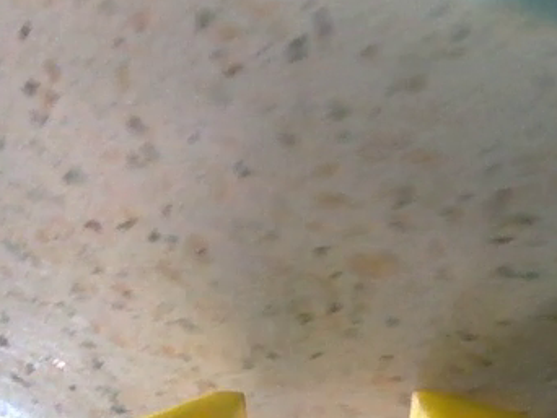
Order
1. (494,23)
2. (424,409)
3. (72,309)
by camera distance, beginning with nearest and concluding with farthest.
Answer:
(494,23)
(424,409)
(72,309)

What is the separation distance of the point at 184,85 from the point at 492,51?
36 millimetres

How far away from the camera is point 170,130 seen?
8.1 cm

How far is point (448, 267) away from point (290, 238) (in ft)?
0.067

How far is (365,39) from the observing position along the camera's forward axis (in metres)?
0.066

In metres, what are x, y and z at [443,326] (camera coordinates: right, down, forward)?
(0.022, 0.015, 0.083)

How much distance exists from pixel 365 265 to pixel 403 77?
2.6 cm

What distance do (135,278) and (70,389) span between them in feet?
0.119

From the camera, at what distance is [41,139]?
0.291 feet

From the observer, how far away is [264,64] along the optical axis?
0.071 meters

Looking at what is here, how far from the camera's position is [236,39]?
2.78 inches

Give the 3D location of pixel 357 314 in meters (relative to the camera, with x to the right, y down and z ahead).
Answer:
(0.011, 0.014, 0.087)

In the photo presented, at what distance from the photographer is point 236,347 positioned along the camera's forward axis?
99mm

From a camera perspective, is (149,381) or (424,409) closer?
(424,409)

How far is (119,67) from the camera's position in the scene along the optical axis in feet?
0.256

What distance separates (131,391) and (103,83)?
59 millimetres

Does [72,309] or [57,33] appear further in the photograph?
[72,309]

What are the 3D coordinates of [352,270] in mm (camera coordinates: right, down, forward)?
(10, 8, 83)

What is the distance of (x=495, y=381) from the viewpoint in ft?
0.281

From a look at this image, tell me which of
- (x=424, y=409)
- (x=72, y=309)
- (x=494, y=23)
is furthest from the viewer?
(x=72, y=309)

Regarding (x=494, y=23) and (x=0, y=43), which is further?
(x=0, y=43)

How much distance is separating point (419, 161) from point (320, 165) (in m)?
0.012

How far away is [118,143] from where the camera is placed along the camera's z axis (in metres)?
0.085
